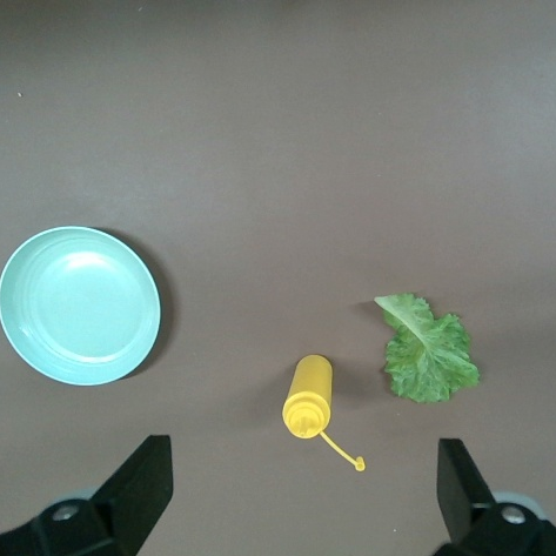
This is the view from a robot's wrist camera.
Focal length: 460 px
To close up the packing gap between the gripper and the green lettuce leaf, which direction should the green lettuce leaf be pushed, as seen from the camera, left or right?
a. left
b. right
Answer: a. left
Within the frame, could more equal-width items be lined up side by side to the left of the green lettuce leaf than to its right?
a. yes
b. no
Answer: a. yes
